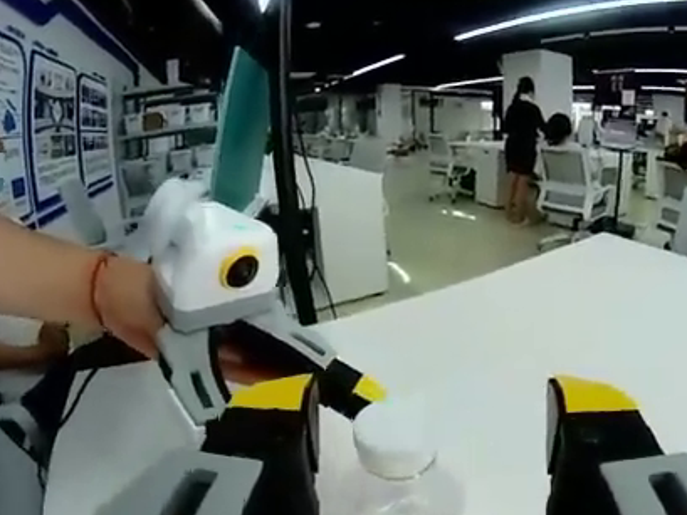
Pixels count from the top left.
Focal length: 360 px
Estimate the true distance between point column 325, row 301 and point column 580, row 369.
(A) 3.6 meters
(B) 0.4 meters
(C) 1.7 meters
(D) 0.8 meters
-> (C)
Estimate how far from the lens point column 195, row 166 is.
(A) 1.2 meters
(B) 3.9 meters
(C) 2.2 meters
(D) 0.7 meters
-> (B)
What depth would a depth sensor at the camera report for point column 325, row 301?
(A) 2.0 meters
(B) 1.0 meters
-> (A)
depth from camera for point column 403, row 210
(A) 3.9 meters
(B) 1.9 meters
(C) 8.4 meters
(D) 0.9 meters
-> (A)
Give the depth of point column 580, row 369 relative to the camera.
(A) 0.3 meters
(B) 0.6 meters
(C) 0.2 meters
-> (A)
